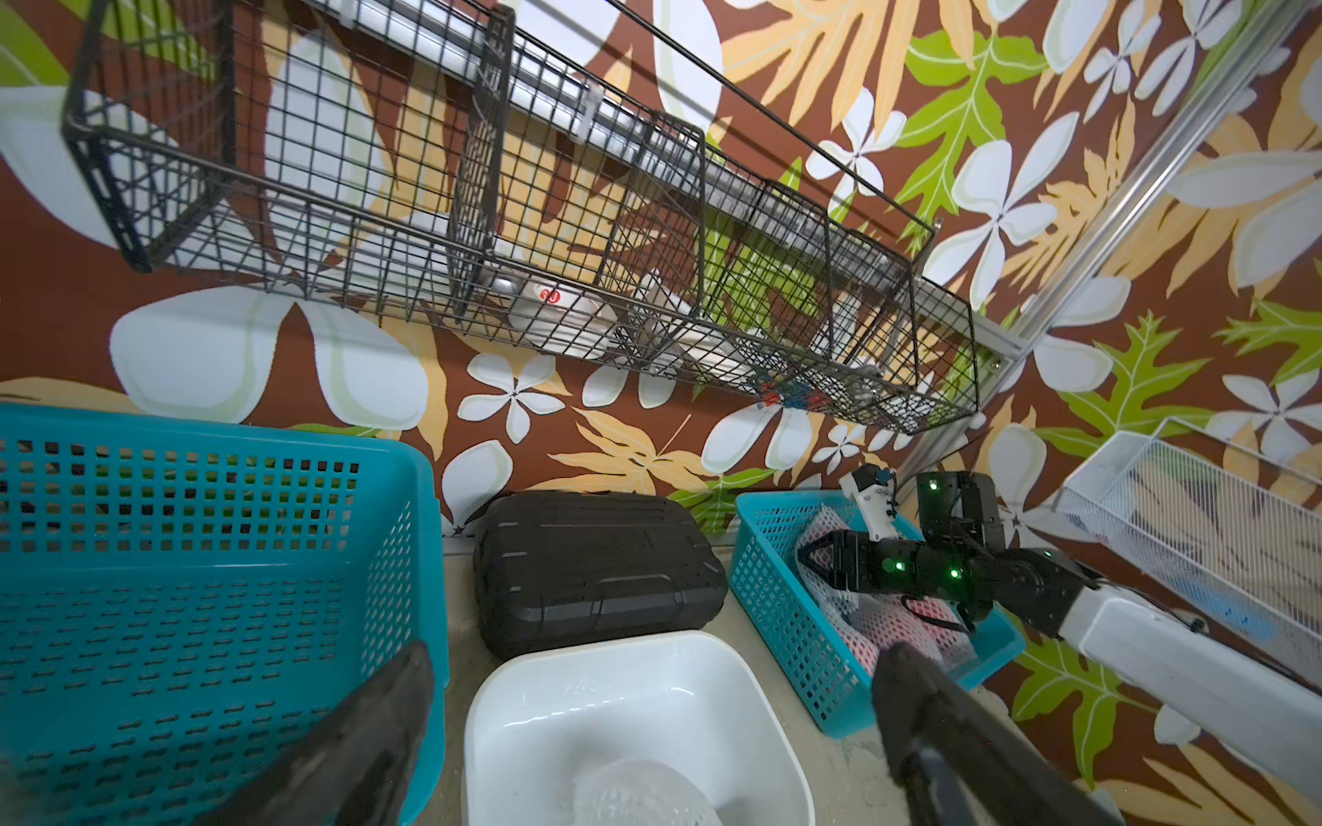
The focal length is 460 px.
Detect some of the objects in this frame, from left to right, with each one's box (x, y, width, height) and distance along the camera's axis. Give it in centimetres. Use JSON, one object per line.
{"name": "teal plastic basket", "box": [0, 405, 449, 420], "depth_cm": 32.4}
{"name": "white plastic tub", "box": [465, 631, 350, 195], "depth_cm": 42.7}
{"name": "black hard case", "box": [474, 491, 254, 168], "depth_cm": 40.4}
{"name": "teal plastic basket", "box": [731, 491, 294, 247], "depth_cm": 45.4}

